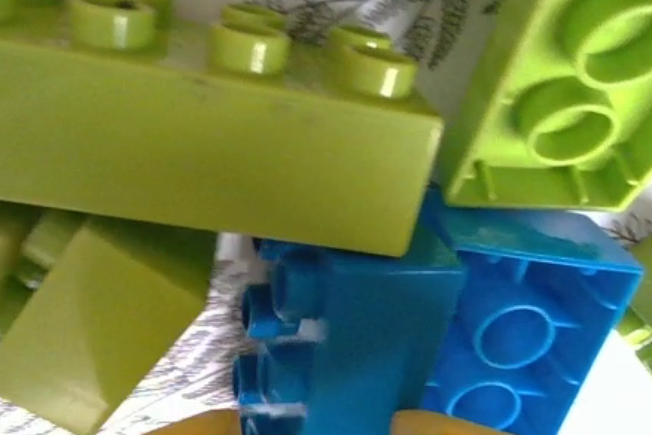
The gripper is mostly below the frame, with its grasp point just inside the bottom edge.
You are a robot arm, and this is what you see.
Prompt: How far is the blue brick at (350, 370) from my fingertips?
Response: Approximately 17 millimetres

